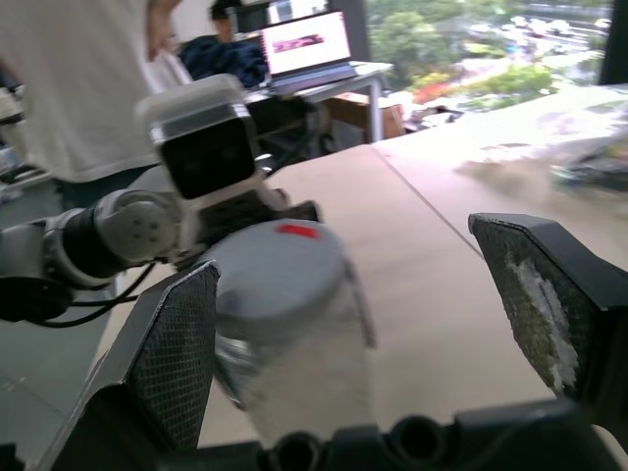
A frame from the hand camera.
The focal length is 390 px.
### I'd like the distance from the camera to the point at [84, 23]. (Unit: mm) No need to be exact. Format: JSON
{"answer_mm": 908}

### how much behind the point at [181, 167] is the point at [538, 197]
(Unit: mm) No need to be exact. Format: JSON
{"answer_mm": 278}

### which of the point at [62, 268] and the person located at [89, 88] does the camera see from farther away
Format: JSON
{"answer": "person located at [89, 88]"}

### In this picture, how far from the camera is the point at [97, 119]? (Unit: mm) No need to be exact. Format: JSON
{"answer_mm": 946}

